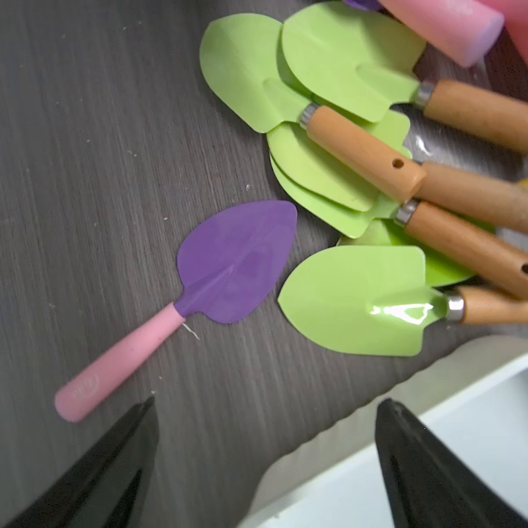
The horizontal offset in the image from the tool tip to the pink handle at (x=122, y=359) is 10.0 centimeters left.
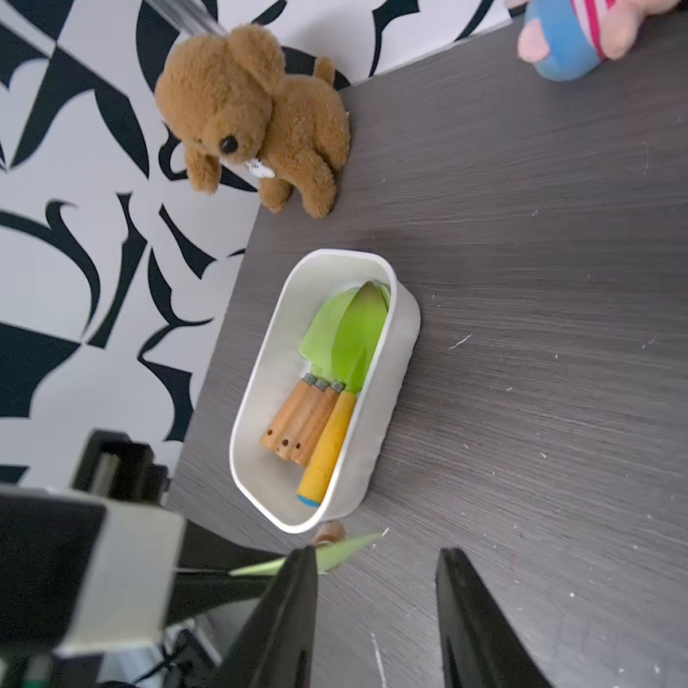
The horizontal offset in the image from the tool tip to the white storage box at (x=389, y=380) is 0.2 centimeters right.
